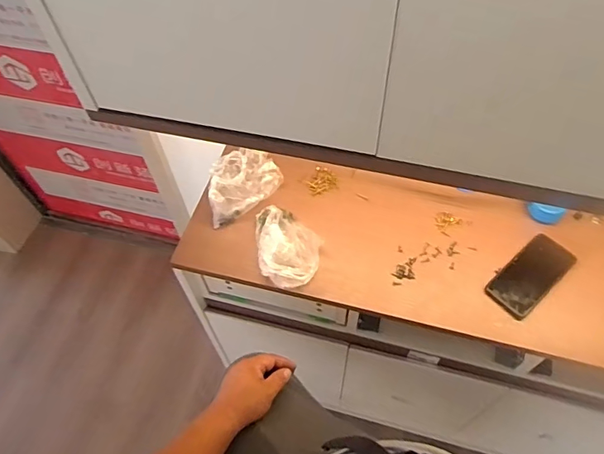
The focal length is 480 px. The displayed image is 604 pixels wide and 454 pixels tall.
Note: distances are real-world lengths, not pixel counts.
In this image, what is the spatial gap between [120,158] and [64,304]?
0.844 meters

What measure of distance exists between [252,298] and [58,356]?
5.514 feet

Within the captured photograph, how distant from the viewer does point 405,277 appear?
2.803 ft

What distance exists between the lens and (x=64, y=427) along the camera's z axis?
6.971ft

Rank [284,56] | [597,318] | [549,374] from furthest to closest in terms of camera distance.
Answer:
1. [549,374]
2. [597,318]
3. [284,56]

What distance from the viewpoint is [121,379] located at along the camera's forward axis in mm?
2163

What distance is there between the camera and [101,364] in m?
2.216

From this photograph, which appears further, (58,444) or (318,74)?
(58,444)

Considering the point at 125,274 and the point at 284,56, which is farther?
the point at 125,274

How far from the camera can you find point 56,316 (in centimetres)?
228.2

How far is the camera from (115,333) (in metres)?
2.238

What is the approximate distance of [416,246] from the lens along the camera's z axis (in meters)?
0.885

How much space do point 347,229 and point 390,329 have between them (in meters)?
0.251

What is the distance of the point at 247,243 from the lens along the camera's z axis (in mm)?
955

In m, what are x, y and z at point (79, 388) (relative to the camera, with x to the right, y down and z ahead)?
(-1.020, 0.739, 2.191)

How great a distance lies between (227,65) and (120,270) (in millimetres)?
1987

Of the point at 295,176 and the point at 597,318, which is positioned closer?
the point at 597,318

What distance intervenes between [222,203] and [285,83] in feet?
1.308

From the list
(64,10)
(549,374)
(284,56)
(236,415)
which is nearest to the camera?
(64,10)

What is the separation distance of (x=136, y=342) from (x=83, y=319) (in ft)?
0.987

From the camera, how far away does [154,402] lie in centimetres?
205.6

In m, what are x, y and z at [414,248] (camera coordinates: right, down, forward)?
(0.209, 0.041, 0.882)

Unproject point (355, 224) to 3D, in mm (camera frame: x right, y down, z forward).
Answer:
(103, -4, 923)
